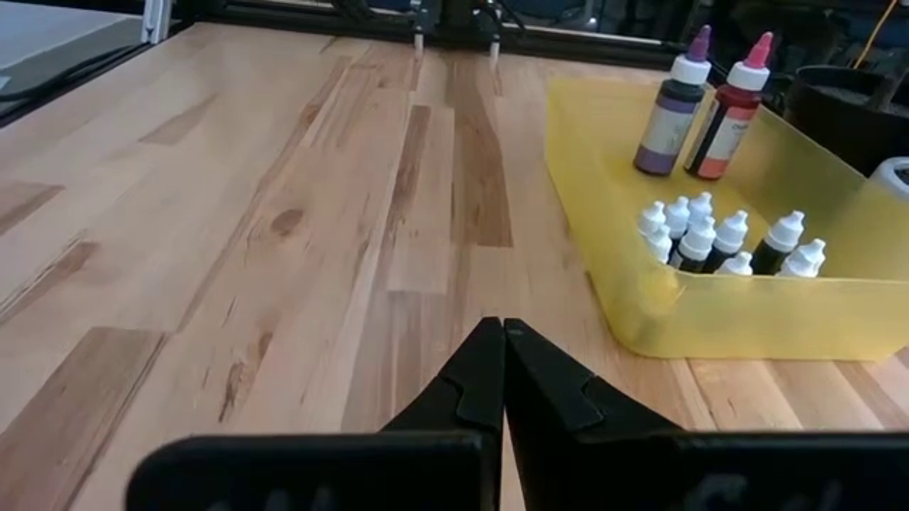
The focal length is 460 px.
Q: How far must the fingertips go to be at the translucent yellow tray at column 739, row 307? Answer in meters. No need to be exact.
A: Roughly 0.17 meters.
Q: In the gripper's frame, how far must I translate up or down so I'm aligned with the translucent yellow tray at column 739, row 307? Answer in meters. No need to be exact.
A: Down 0.05 meters.
